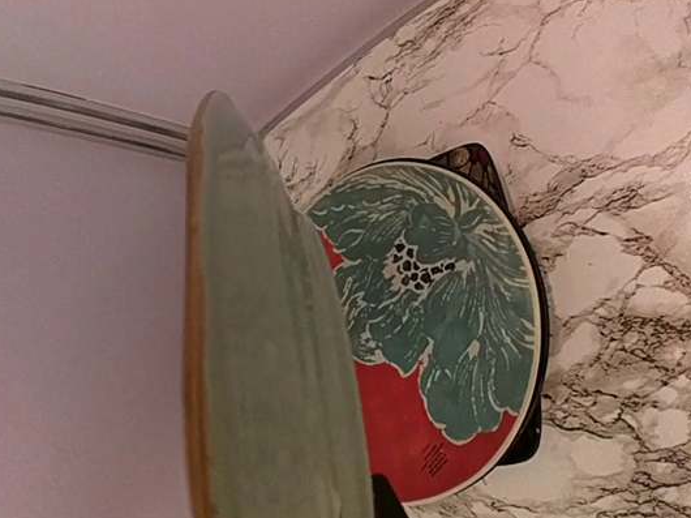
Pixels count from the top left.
- pixel <370, 67> z-depth: 0.361 metres
- pixel <61, 264> camera depth: 0.344 metres
- farther item, pixel <383, 185> vs pixel <26, 86>: Pixel <26, 86>
